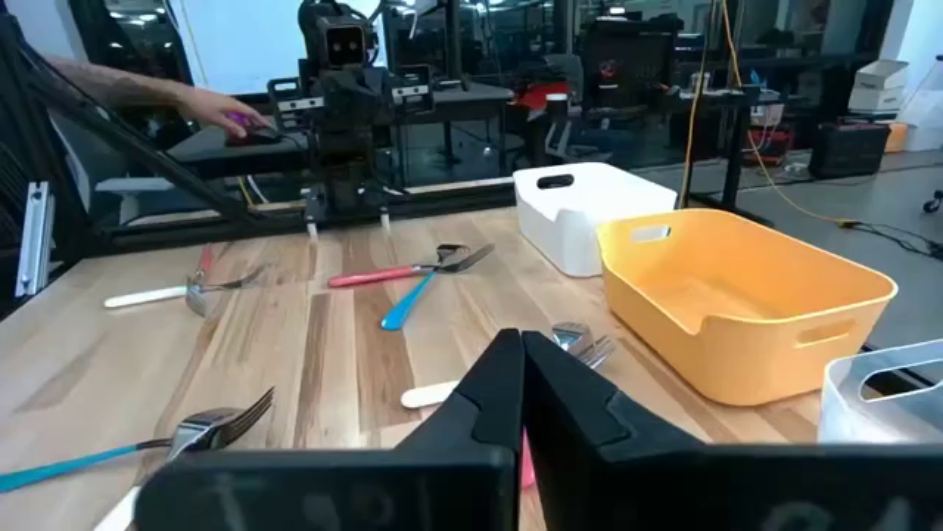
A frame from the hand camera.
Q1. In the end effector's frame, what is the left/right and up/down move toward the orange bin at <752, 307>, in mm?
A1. right: 234; down: 131

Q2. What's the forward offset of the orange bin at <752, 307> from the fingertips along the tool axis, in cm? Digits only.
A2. 29.4

